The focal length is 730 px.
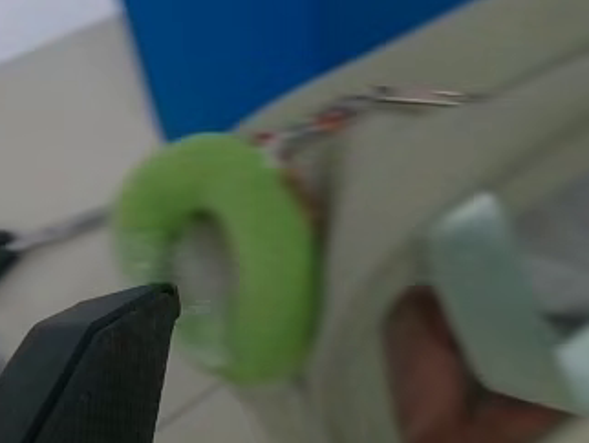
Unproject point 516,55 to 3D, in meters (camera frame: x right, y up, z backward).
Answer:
(0.071, 0.053, -0.226)

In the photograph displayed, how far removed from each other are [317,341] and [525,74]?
109 mm

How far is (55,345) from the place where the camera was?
2.96 inches

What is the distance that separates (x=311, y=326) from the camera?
0.176 meters

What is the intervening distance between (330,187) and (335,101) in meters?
0.039

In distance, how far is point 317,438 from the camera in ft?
0.643

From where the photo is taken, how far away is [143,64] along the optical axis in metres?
0.407

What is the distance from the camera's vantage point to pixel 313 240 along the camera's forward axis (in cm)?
17.6

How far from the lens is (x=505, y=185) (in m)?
0.177

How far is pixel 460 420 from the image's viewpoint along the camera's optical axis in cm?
22.1

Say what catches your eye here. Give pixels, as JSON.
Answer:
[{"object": "fuzzy ring", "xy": [229, 257]}]

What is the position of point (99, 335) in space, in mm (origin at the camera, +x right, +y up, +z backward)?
(-20, -12, -77)

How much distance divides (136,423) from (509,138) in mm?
128

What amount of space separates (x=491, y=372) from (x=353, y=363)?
0.045m

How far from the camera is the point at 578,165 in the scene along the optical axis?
192 mm
